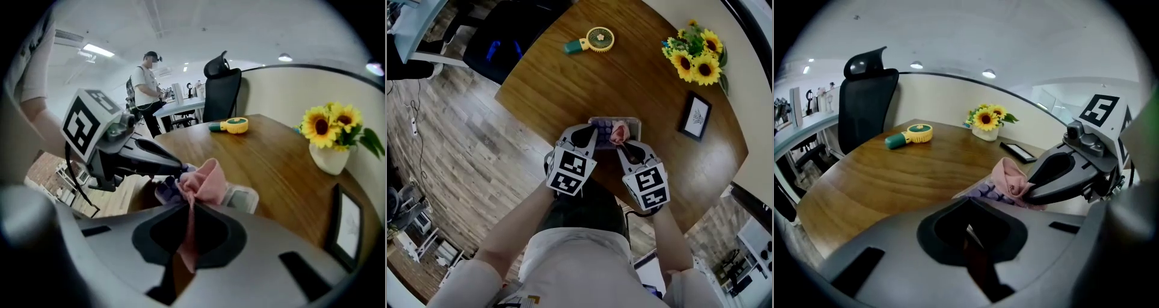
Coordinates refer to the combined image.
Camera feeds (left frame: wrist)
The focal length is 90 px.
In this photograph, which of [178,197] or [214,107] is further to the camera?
[214,107]

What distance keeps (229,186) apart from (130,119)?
197mm

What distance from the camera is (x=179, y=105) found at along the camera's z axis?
3.838 feet

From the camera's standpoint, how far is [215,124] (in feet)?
1.085

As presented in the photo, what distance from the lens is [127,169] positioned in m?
0.121

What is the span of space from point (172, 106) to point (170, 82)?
10.413 ft

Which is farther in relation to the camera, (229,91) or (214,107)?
(214,107)

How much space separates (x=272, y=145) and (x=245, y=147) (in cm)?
8.8

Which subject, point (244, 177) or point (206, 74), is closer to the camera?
point (244, 177)

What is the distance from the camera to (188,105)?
3.502 feet

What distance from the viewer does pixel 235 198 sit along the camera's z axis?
116 mm

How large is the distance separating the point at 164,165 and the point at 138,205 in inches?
4.46

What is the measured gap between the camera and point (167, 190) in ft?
0.480

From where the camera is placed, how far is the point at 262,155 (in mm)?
198

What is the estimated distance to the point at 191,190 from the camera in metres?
0.114

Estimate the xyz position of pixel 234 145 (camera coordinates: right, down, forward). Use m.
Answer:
(0.121, -0.028, 0.252)

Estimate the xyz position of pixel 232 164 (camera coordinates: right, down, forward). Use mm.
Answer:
(91, 21, 200)
